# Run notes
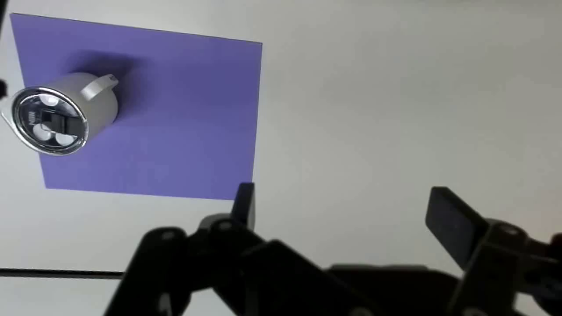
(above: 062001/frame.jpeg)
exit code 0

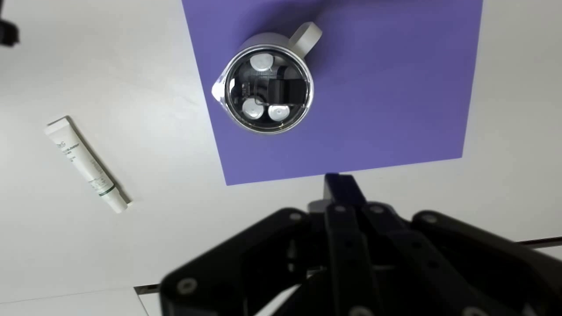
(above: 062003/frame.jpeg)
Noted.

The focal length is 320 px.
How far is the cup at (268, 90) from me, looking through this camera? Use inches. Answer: 11.9 inches
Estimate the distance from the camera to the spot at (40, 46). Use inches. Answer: 14.5 inches
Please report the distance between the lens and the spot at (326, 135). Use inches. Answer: 16.9 inches
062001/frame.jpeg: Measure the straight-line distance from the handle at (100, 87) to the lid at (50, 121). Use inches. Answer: 2.8 inches
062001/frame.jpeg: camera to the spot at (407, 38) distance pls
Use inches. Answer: 18.5 inches
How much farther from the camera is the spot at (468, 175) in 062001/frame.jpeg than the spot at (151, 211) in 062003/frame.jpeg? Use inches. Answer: 3.9 inches
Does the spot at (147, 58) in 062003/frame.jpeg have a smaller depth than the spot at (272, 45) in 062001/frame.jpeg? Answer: Yep
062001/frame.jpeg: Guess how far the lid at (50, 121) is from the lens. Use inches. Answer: 15.1 inches
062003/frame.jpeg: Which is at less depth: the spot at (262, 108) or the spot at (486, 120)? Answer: The spot at (262, 108)
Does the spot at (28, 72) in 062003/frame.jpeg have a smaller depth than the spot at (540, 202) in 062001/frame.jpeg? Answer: Yep
